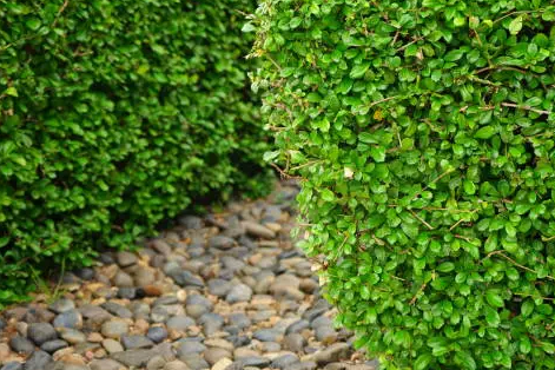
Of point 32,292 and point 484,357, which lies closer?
point 484,357

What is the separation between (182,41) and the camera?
4970 millimetres

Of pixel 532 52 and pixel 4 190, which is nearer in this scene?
pixel 532 52

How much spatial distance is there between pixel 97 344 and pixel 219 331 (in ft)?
2.34

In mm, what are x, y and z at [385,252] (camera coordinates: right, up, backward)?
(435, -272, -2791)

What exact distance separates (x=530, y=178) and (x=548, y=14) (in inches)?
23.3

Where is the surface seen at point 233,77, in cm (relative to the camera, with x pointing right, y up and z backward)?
(-34, 85, -546)

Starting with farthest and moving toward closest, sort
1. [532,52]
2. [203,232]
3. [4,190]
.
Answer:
1. [203,232]
2. [4,190]
3. [532,52]

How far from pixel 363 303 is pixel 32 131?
2.32 m

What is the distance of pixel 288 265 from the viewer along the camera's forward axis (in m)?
4.93

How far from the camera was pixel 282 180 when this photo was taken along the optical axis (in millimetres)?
6422

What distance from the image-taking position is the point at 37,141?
4172 mm

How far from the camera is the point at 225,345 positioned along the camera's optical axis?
401 cm

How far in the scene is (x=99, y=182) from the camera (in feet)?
14.7

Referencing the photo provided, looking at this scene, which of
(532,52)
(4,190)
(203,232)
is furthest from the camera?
(203,232)

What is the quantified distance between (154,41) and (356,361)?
8.37 feet

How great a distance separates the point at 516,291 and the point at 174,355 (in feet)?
6.73

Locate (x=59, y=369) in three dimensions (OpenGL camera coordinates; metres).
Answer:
(-1.14, -0.96, -3.65)

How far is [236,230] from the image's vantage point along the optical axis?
5.44 m

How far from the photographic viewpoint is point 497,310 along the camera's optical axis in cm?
274

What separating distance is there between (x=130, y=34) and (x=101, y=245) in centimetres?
150

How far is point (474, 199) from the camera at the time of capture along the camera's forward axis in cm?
263

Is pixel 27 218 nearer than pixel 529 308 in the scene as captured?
No
